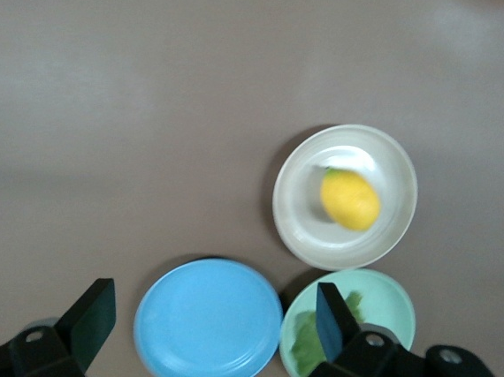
Query: Suppose you stand behind the camera facing the same way. Which shoulder, left or right, is the mint-green plate at (385, 305) closer to?
Result: right
Query: The lemon lands on which side, right or left, if the image is flipped side-to-side?
Result: left
Query: From the camera's view, is it false that the lemon is to the left of the gripper?
Result: yes
